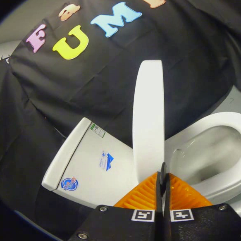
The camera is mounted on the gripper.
Prompt: closer one? the open bowl near (209, 152) / point (180, 62)
Response: The open bowl near (209, 152), I think.

Prompt: Depth ordering question: point (221, 148) in front of point (68, 118) relative to the camera? Write 1 for yes and 0 for no.
Response: 1

Prompt: Depth reading at point (52, 119) (cm)? No need to be exact.
Response: The depth is 111 cm.

Prompt: I'd like the distance from the camera to the tank near (85, 159). (Unit: cm) No need to be exact.
Response: Roughly 42 cm from the viewpoint.

Prompt: Could you estimate how far point (204, 156) is from the camera (cm)? No need to be exact.
Response: Point (204, 156) sits about 41 cm away.

